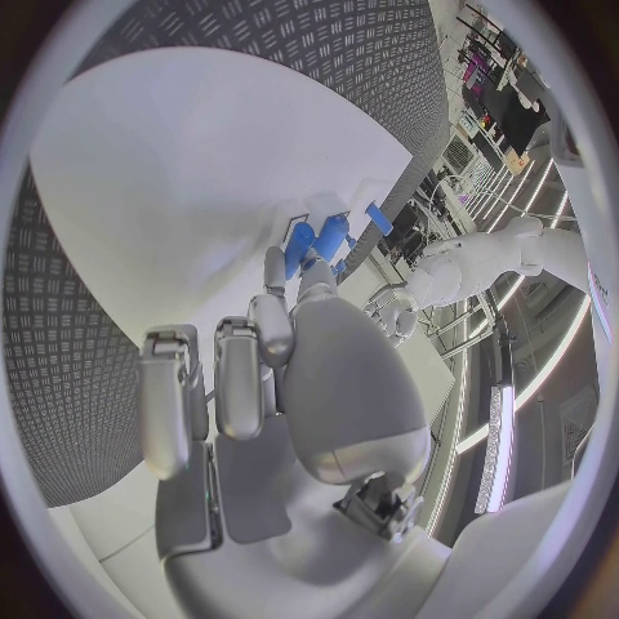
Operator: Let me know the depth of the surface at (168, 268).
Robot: Around 77 millimetres
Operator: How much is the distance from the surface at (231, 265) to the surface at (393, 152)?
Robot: Around 218 millimetres
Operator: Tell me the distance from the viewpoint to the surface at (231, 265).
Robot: Around 115 millimetres
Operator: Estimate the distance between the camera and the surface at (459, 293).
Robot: Around 280 millimetres
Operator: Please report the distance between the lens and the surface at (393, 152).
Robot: Around 168 millimetres
